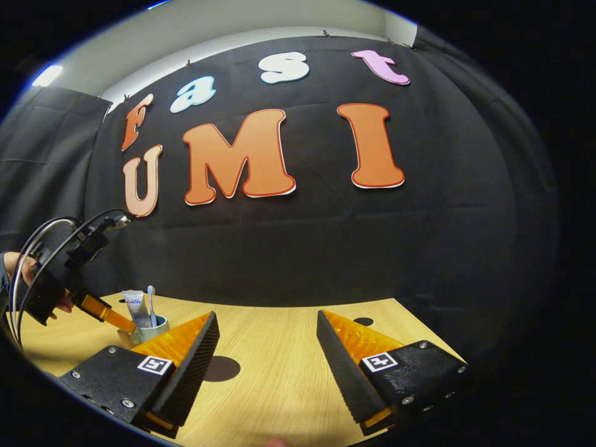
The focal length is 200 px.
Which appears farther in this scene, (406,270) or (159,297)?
(159,297)

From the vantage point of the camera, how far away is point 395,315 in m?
0.411

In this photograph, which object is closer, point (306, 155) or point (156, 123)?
point (306, 155)

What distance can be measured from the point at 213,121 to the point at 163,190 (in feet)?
1.099

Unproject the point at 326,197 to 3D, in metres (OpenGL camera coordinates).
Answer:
(0.077, 0.077, -0.513)

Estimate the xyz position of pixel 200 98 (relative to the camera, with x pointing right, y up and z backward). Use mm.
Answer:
(-348, 563, -559)

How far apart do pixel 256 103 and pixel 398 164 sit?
18.70 inches

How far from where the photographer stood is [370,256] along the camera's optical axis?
511 mm

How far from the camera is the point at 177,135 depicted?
1.873ft

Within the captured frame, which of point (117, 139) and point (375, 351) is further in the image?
point (117, 139)

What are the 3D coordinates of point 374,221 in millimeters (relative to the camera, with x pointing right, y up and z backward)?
(202, 8, -501)

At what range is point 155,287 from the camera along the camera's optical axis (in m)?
0.621

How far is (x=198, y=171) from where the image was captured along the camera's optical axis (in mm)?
559

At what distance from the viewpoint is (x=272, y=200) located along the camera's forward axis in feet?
1.756

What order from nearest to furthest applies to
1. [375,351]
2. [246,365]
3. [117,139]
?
[375,351] < [246,365] < [117,139]

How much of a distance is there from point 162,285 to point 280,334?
0.542 meters

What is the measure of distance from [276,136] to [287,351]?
1.962 feet

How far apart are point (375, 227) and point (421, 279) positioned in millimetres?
241

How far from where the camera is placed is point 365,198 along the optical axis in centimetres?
49.9

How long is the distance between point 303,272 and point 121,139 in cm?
112.0

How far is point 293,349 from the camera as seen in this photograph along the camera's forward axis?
321 millimetres

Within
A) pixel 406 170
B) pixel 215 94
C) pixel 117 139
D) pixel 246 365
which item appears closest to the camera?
pixel 246 365

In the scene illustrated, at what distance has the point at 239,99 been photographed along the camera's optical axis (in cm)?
53.3
